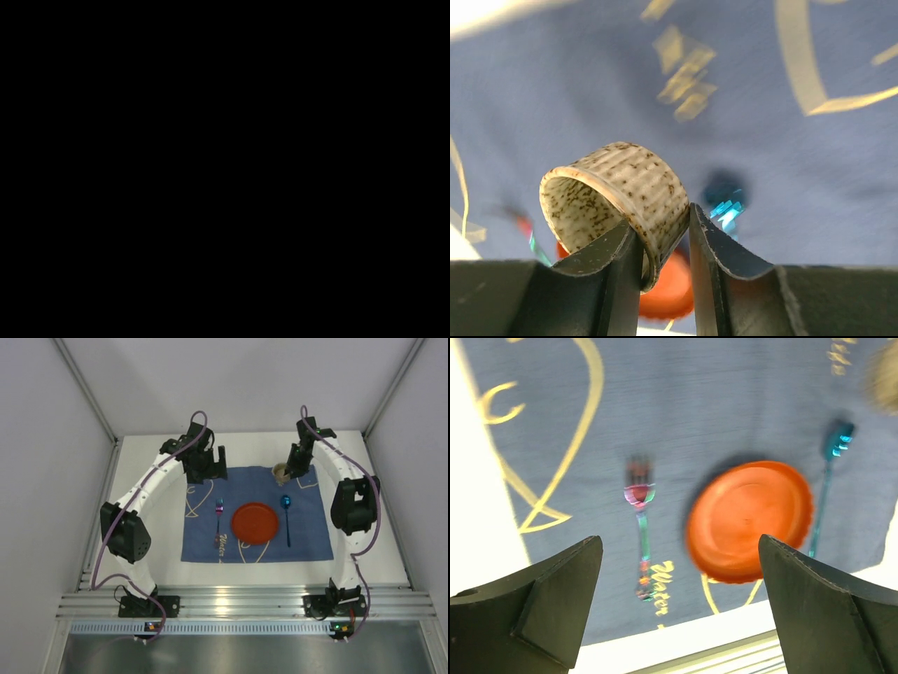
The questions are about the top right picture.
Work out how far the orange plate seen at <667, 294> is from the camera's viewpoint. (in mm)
337 millimetres.

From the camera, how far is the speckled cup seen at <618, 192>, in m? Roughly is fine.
0.10 metres.

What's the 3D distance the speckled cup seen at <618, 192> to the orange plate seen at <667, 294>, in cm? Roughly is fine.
28 centimetres.

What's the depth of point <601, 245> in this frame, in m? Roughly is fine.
0.09 metres.

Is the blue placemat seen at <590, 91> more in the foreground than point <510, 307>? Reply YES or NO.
NO.

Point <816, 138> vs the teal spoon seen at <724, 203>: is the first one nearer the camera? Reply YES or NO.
YES.

